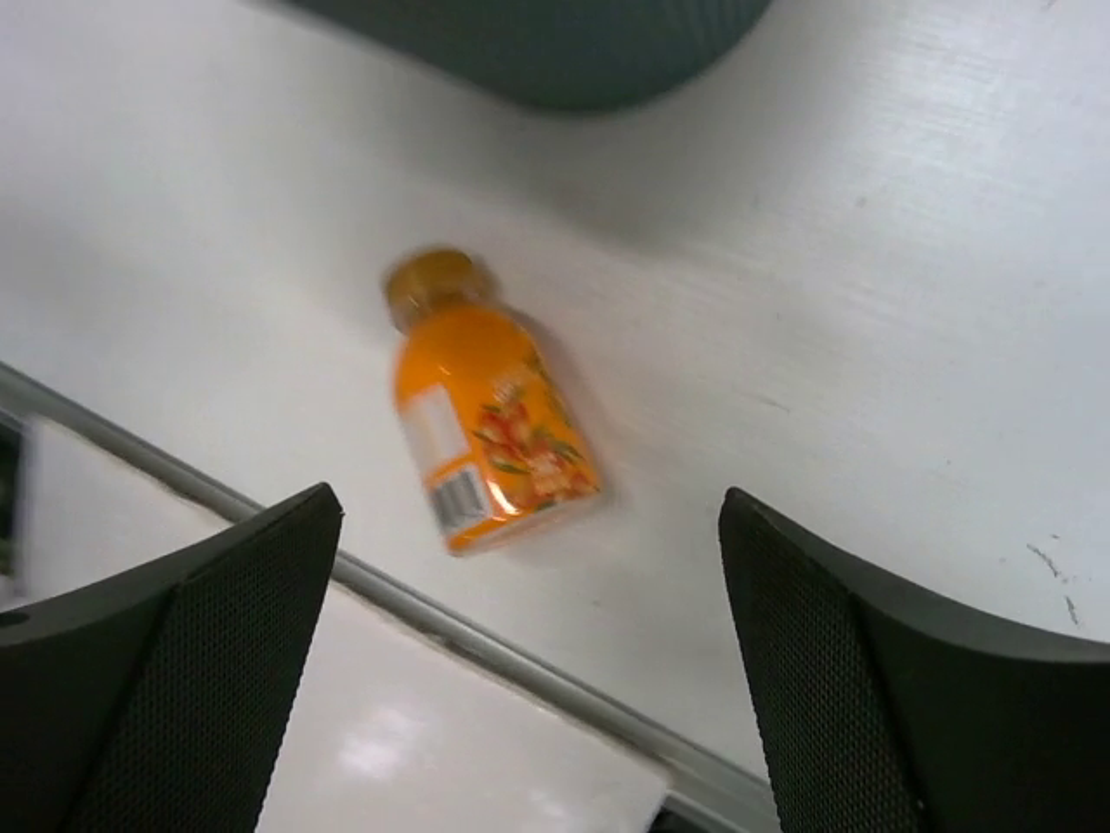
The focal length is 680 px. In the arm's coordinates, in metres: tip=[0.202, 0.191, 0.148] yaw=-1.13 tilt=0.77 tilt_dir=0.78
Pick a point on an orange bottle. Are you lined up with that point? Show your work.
Orange bottle: pixel (495, 441)
Going straight down, the gripper lands at: (648, 410)
Error right in the image ≈ -0.042 m
Error up in the image ≈ -0.004 m
Image right, in the arm's axes = (cos(yaw), sin(yaw)) = (cos(-1.13), sin(-1.13)) = (0.427, -0.904)
Image up, in the arm's axes = (-sin(yaw), cos(yaw)) = (0.904, 0.427)
Move = error right * image right + error up * image up = -0.042 * (0.427, -0.904) + (-0.004) * (0.904, 0.427) = (-0.022, 0.036) m
New position = tip + move = (0.202, 0.191) + (-0.022, 0.036) = (0.180, 0.227) m
Length of the move = sqrt((-0.022)^2 + 0.036^2) = 0.042 m
Lined up (within 0.02 m)? 0.042 >= 0.02, so no
